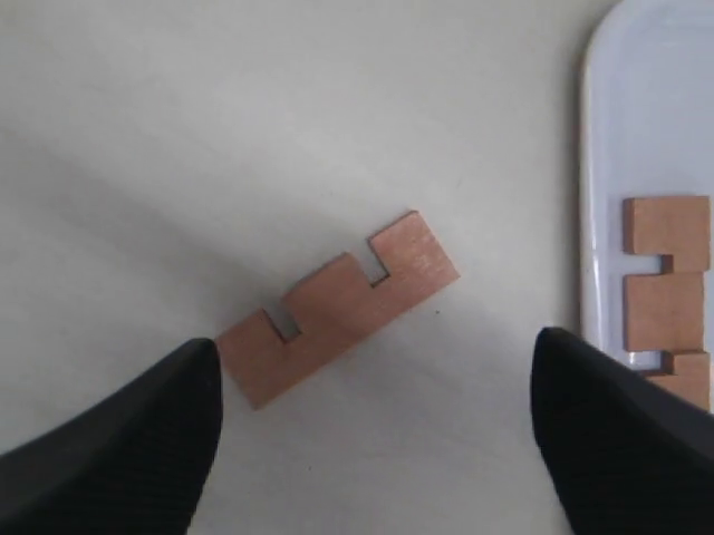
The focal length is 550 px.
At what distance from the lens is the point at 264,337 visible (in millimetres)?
170

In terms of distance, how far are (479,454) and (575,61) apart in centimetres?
13.0

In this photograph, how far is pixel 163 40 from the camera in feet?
0.546

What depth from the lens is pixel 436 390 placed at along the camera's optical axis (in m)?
0.178

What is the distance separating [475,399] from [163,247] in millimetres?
110

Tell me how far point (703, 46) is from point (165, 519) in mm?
201

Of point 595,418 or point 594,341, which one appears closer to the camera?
point 595,418

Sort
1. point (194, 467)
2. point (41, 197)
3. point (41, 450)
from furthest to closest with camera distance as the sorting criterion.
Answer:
1. point (41, 197)
2. point (194, 467)
3. point (41, 450)

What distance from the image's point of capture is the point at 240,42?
0.553 ft

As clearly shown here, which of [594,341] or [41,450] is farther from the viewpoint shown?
[594,341]

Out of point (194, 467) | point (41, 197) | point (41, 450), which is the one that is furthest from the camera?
point (41, 197)

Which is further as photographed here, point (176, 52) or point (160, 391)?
point (176, 52)

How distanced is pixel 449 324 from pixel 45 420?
127 mm

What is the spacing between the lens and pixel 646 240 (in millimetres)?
176

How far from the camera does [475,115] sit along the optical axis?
6.91 inches

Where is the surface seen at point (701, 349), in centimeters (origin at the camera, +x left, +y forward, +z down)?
(-11.3, 18.1, 3.4)

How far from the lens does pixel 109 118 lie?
0.166 meters

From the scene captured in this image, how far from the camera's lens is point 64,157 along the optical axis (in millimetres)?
165

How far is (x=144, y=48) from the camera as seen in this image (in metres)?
0.166

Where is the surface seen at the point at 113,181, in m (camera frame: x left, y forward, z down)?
(0.073, 0.166, -0.019)

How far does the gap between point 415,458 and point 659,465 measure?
4.53 inches

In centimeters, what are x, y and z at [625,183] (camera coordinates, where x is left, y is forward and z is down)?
(-8.7, 17.9, -2.0)

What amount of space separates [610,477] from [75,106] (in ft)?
0.542
